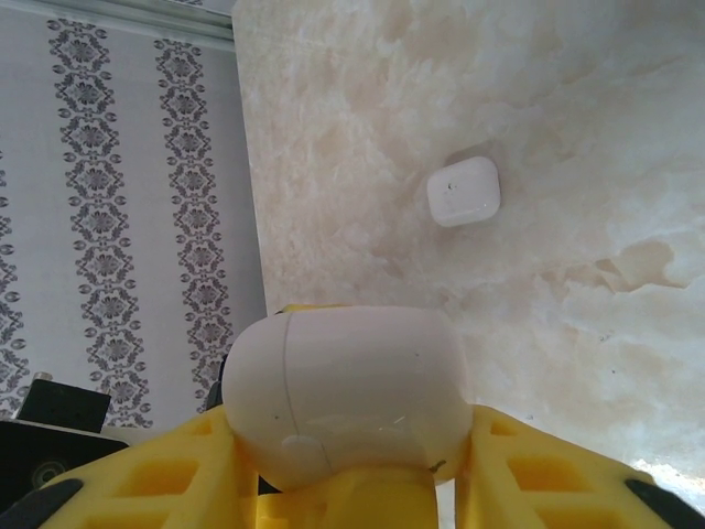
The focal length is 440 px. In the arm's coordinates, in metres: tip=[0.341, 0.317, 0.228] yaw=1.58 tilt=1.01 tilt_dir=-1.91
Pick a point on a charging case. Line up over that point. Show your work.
Charging case: at (342, 386)
Spot straight below the gripper: (355, 432)
Offset right in the picture ≈ 0.010 m (measured in the arm's xy plane; from this camera angle, the point appears left of the landing spot)
Offset up in the picture ≈ 0.017 m
Picture right, in the arm's axes = (cos(yaw), sin(yaw)) = (cos(1.58), sin(1.58)) = (-0.009, 1.000)
Picture up, in the arm's axes = (-sin(yaw), cos(yaw)) = (-1.000, -0.009)
Move = offset right × picture right + offset up × picture up = 0.010 × (-0.009, 1.000) + 0.017 × (-1.000, -0.009) = (-0.017, 0.010) m
Target = tip + move = (0.341, 0.317) + (-0.017, 0.010) = (0.324, 0.327) m
Distance to move = √((-0.017)² + 0.010²) = 0.01972 m
Lined up already (within 0.02 m)? 0.01972 < 0.02, so yes
